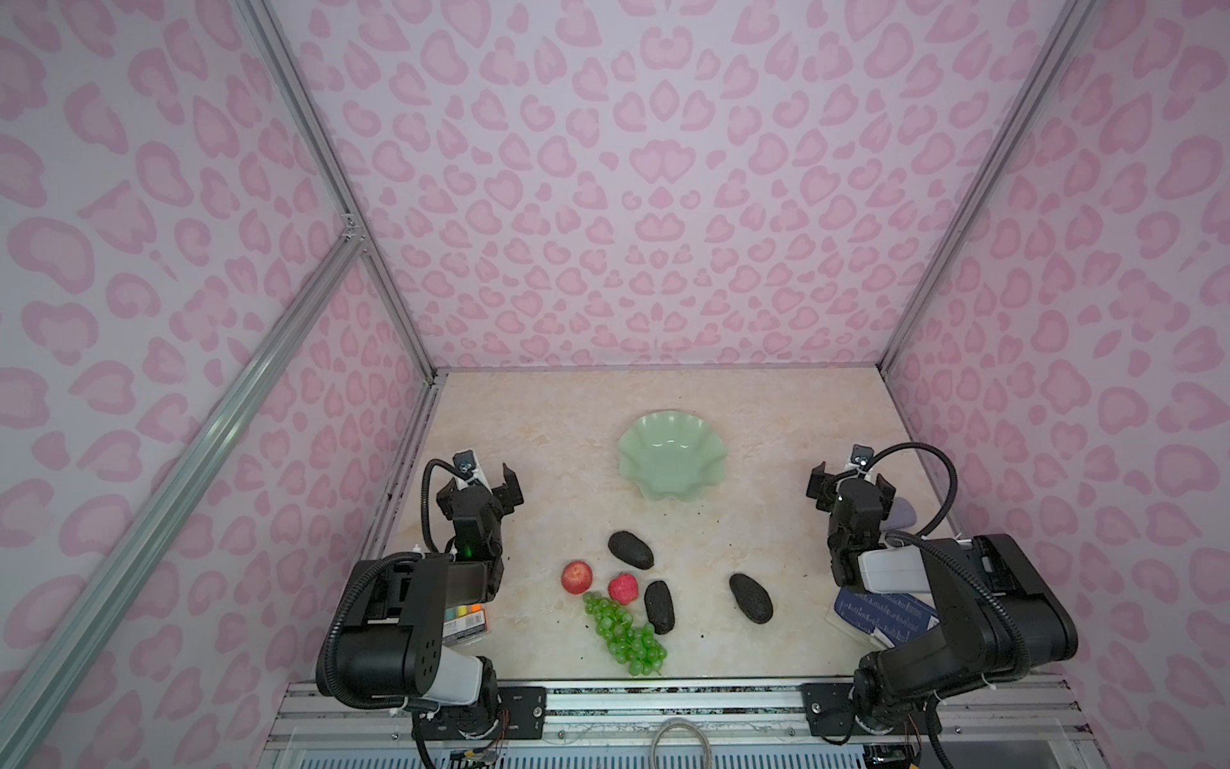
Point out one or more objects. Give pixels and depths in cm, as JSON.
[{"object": "pink fake strawberry", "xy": [623, 589], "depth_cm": 83.0}, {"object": "red fake apple", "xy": [576, 577], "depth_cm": 84.6}, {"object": "green fake grape bunch", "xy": [638, 648], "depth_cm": 76.0}, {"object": "small colourful box", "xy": [466, 621], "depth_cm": 82.9}, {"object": "green wavy fruit bowl", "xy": [668, 454], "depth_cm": 105.5}, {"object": "blue card packet", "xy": [889, 618], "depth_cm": 82.1}]
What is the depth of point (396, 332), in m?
1.133
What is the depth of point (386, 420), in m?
1.100
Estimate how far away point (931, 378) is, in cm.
110.0
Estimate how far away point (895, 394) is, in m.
1.234
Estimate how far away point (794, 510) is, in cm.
98.8
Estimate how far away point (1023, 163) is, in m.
0.828
